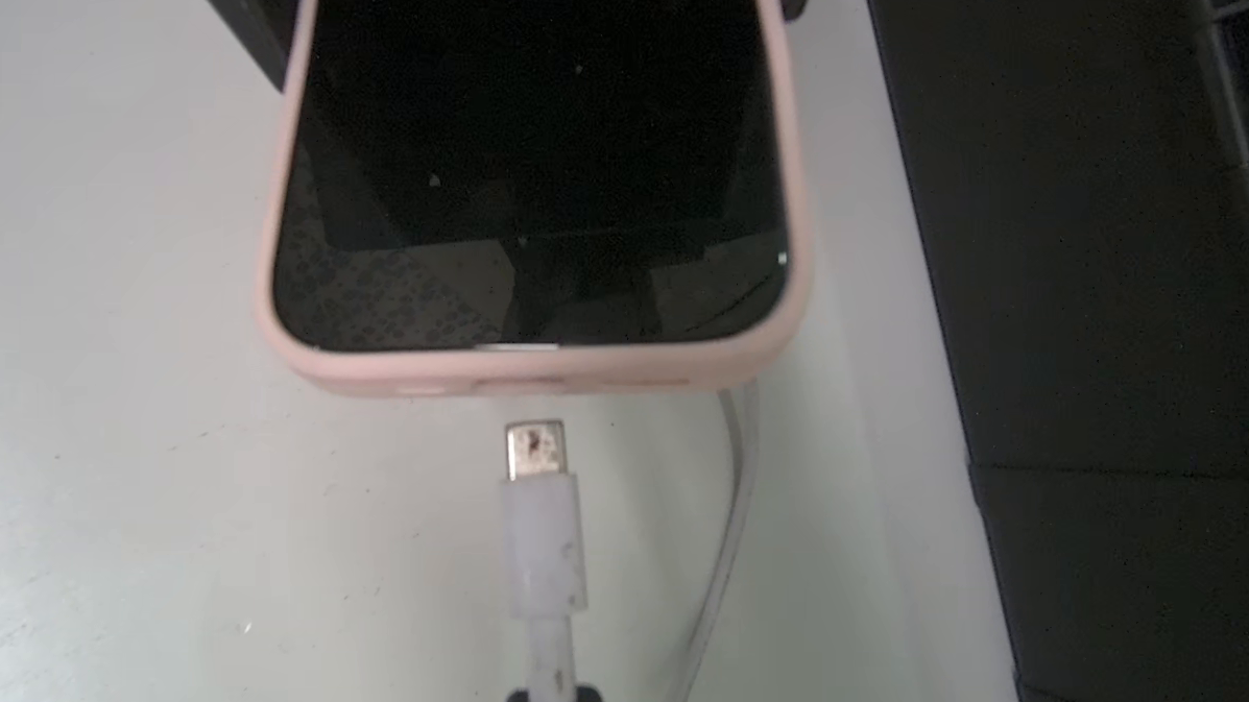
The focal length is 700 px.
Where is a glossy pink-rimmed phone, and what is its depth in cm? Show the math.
Position in the image: (529, 131)
Edge pixels: (291, 57), (788, 57)
Apparent size = 788 − 291 = 497 px
Actual size ≈ 6.7 cm
Depth = focal length × actual size ÷ apparent size = 700 × 6.7 ÷ 497 = 9.4 cm
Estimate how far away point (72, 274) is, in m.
0.16
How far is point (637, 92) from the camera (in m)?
0.09
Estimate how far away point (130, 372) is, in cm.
16.4
